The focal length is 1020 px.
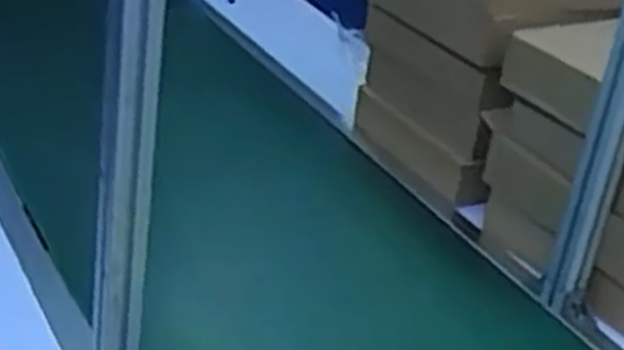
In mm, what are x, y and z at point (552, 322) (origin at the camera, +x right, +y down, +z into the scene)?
(340, 209, 1470)

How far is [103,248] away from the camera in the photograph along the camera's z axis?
1102mm

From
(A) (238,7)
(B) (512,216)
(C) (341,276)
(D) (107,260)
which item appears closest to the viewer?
(D) (107,260)

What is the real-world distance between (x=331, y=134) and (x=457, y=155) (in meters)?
0.353

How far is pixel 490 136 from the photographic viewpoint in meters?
1.627

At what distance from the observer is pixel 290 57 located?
219.0 centimetres

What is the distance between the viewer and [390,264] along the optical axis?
1.839 metres

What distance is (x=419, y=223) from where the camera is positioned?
177.5 cm

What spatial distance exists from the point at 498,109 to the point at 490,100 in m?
0.030

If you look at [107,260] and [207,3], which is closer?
[107,260]

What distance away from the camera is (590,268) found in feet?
4.754

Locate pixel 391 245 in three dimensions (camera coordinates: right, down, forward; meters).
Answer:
(0.142, 0.126, 1.846)

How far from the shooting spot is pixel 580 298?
4.825 feet

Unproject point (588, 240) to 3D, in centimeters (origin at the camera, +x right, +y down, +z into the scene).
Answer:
(38.5, 9.1, 144.8)

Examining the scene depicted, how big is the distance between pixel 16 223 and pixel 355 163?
708 mm

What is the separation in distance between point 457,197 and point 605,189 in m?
0.347

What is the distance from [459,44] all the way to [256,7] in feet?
3.327

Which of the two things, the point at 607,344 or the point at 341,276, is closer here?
the point at 607,344

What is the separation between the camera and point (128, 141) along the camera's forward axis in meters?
1.139

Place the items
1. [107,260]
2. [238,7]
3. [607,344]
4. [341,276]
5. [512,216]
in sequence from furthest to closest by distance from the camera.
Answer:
[238,7]
[341,276]
[512,216]
[607,344]
[107,260]

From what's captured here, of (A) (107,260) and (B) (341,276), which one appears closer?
(A) (107,260)

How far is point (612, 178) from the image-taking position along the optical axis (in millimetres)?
1377

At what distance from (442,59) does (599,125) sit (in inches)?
16.40
